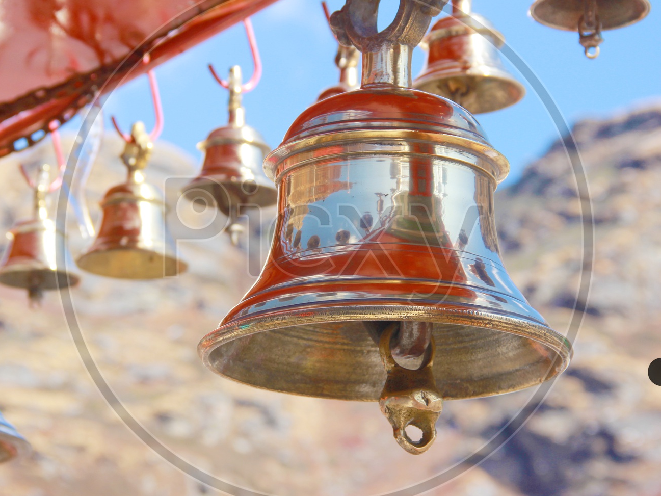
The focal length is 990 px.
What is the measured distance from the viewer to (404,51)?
1.77 m

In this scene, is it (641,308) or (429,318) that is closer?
(429,318)

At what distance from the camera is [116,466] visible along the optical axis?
23.9 metres

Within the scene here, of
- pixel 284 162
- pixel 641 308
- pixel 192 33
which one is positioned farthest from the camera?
pixel 641 308

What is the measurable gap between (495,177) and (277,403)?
86.9 feet

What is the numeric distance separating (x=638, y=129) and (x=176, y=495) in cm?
2660

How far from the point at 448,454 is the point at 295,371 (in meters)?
26.4

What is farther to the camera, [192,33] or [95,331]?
[95,331]

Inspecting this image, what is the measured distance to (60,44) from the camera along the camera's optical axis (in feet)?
11.0

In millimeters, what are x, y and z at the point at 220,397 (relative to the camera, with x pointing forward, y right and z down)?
(27069, -3012, 4085)

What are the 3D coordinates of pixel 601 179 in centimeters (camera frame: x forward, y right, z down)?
(3752, 1027, -261)

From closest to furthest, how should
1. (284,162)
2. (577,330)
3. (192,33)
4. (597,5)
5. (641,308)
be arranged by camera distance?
(284,162) → (597,5) → (192,33) → (577,330) → (641,308)

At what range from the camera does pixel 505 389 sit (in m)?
1.82

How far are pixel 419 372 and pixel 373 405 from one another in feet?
99.1

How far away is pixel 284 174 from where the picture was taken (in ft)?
5.98

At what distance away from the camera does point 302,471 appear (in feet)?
88.7

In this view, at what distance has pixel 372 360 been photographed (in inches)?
77.7

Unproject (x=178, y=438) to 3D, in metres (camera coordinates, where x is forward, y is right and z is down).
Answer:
(25.61, -3.93, 4.93)

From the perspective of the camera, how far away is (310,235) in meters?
1.71

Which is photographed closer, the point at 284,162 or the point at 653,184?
the point at 284,162

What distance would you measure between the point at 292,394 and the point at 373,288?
0.43 metres

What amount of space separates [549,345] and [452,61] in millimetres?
1521

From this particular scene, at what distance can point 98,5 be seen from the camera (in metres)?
3.14
